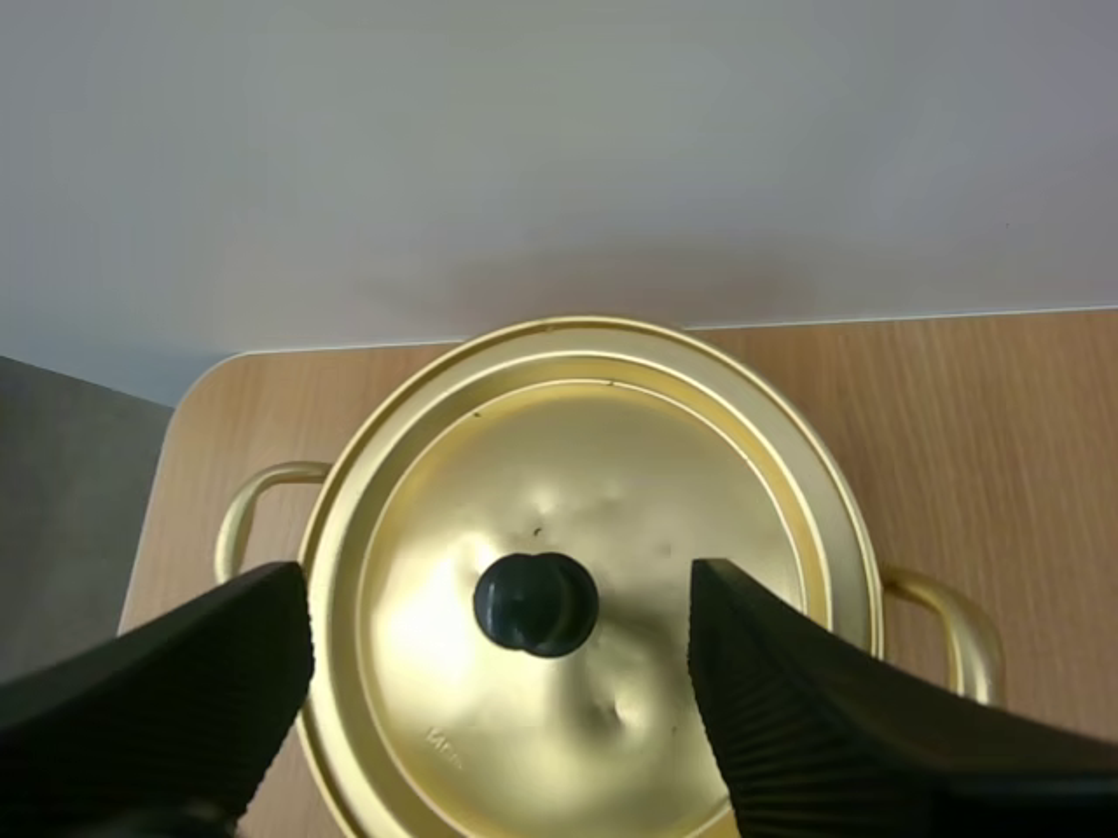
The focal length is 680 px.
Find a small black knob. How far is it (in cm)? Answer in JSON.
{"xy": [533, 601], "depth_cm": 16.9}
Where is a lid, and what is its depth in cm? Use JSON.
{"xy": [572, 449], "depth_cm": 20.2}
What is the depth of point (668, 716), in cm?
17.2
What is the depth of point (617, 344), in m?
0.201
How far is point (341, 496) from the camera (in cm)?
21.1
